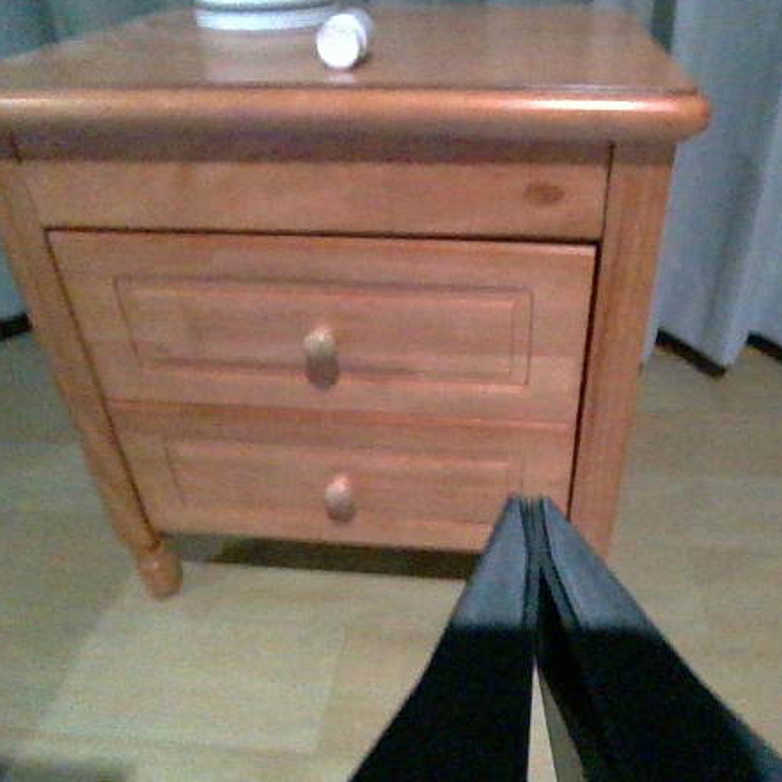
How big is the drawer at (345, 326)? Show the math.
True span: about 38.3 cm
Endpoints: (77, 318), (586, 334)
Span in the image = sqrt((586 - 77)^2 + (334 - 318)^2) = 509 px
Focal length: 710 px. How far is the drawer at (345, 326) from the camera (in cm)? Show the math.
Depth = focal length * true span / span in the image = 710 * 38.3 / 509 = 53.4 cm
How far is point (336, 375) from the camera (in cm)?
54.1
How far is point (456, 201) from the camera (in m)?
0.455
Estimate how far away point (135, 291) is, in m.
0.518
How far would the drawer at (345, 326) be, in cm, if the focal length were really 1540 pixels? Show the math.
Depth = focal length * true span / span in the image = 1540 * 38.3 / 509 = 115.9 cm
